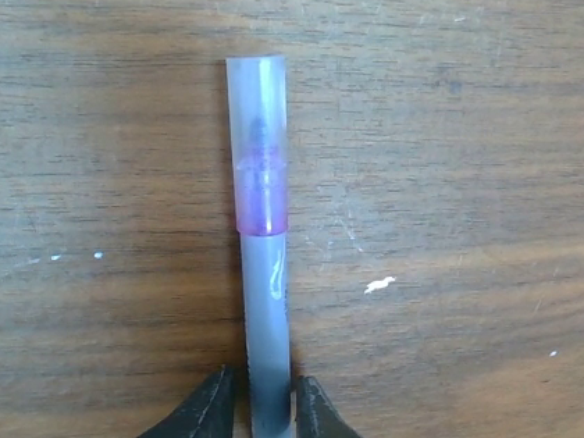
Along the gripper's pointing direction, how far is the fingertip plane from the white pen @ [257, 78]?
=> Approximately 2.9 centimeters.
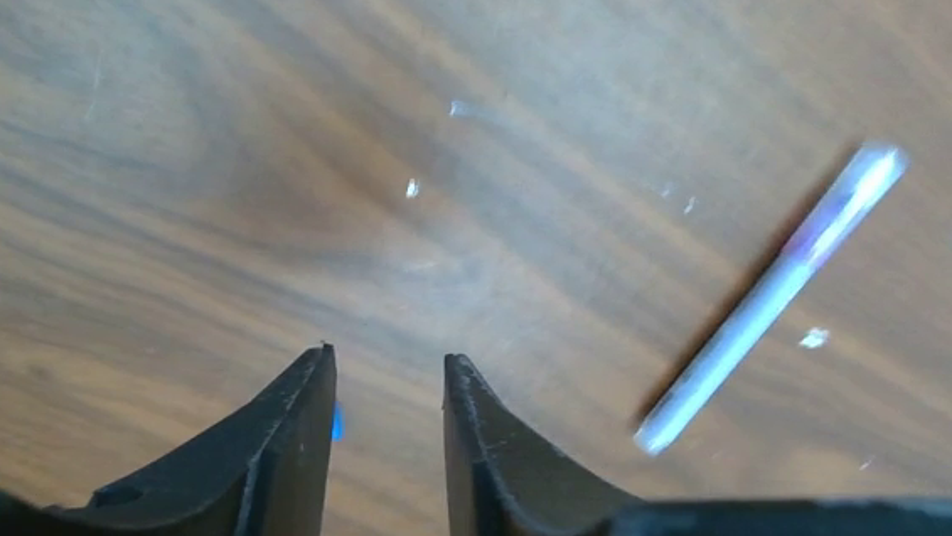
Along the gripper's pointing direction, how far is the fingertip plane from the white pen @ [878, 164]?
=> Approximately 6.8 centimeters.
